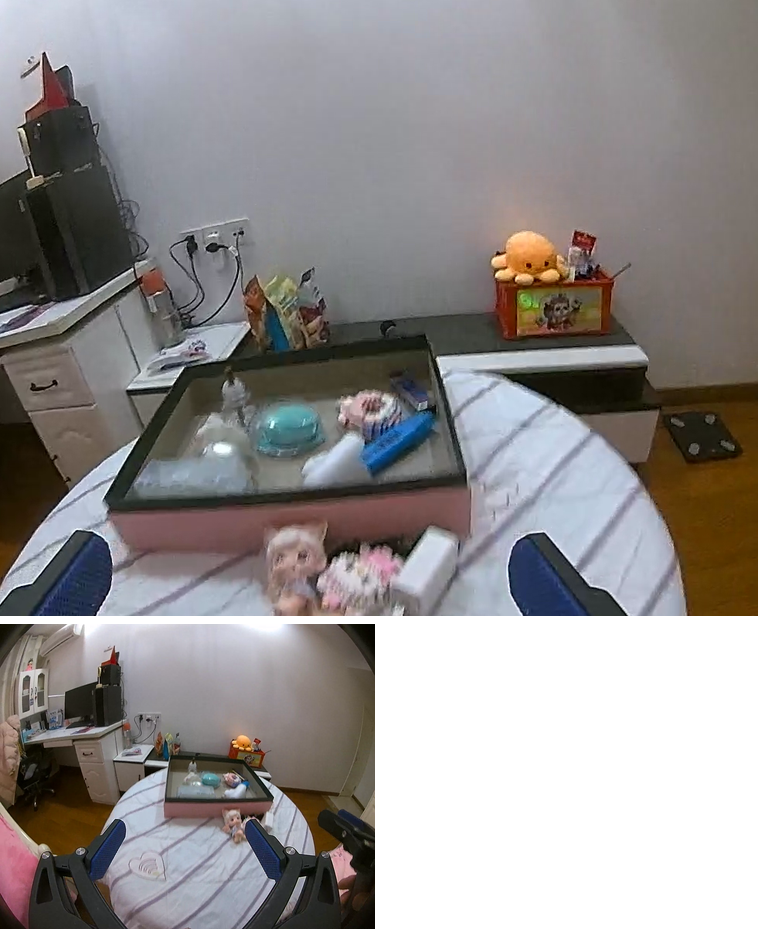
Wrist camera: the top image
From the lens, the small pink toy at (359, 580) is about 0.260 meters away.
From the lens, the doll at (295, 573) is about 0.265 meters away.
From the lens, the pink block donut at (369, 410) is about 0.440 meters away.
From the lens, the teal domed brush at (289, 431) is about 0.420 meters away.
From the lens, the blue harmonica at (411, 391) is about 0.479 meters away.
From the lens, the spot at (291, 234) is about 1.461 meters away.
